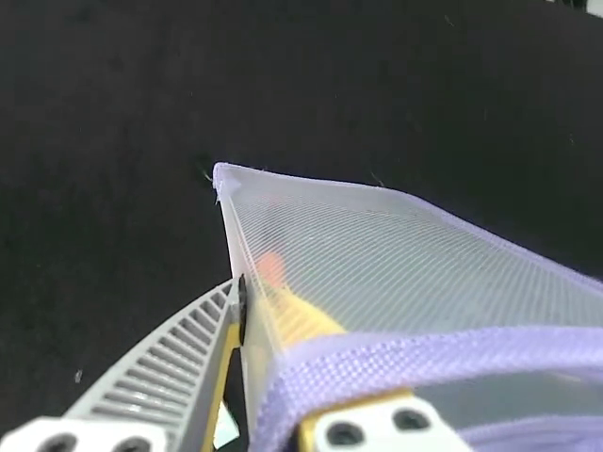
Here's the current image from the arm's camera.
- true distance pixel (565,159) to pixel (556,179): 2.0 cm
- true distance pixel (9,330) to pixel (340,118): 29.3 cm
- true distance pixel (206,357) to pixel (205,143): 26.3 cm
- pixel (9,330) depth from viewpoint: 30.4 cm
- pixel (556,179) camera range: 34.3 cm
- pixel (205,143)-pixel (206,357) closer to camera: pixel (206,357)
